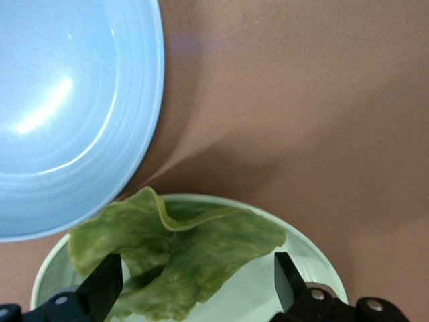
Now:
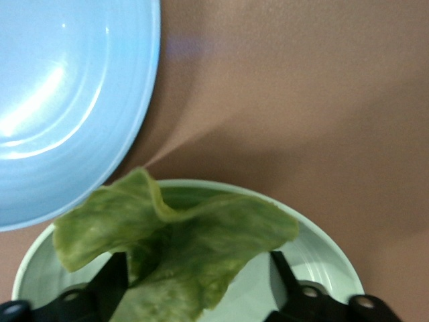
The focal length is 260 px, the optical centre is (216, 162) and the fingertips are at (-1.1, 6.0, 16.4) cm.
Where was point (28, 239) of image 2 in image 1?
[47, 246]
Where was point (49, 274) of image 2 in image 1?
[63, 277]
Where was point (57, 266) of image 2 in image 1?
[71, 270]
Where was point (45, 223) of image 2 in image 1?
[62, 233]
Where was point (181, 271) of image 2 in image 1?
[181, 274]
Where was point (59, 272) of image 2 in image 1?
[72, 275]
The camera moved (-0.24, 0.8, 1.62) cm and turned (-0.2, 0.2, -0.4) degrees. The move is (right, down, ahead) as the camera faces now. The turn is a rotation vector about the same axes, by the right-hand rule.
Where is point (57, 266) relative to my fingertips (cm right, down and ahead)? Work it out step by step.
Same point in image 1: (71, 270)
Lens distortion: small, but the point shifts too little to triangulate reliably
Depth ≈ 14.6 cm
Right of the camera = (x - centre x) · depth / focal length = (57 - 216) · 14.6 / 260 = -8.9 cm
Down from the camera = (y - centre y) · depth / focal length = (266 - 162) · 14.6 / 260 = 5.8 cm
From the fingertips = (right, down, depth) - fingertips = (-8.9, 5.8, 14.6) - (-1.1, 6.0, 16.4) = (-7.8, -0.2, -1.8) cm
Would the fingertips close on that exact spot? no
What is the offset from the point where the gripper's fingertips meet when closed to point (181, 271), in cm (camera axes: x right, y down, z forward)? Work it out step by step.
Same point in image 1: (181, 274)
Lens distortion: small
Corrected for the turn = (181, 274) rotated by (0.2, -0.2, 0.4) degrees = (179, 273)
Parallax in x = 179 - 181 = -2 px, too small to triangulate
Depth ≈ 13.0 cm
Right of the camera = (x - centre x) · depth / focal length = (181 - 216) · 13.0 / 260 = -1.8 cm
Down from the camera = (y - centre y) · depth / focal length = (271 - 162) · 13.0 / 260 = 5.5 cm
From the fingertips = (right, down, depth) - fingertips = (-1.8, 5.5, 13.0) - (-1.1, 6.0, 16.4) = (-0.7, -0.5, -3.4) cm
Would the fingertips close on that exact spot? maybe
